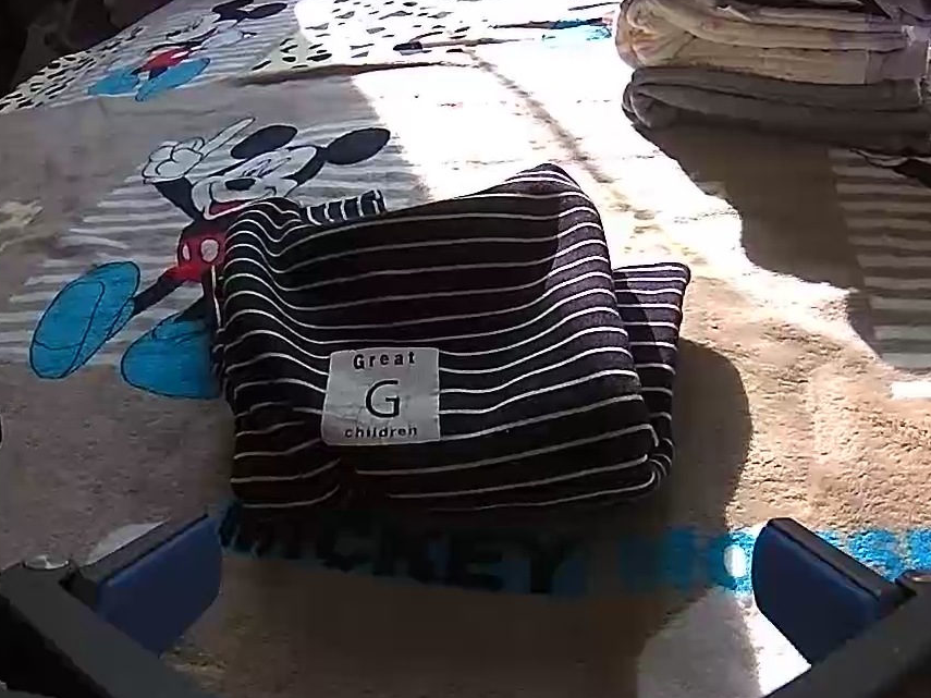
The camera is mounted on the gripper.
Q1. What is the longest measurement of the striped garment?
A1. About 21.7 cm

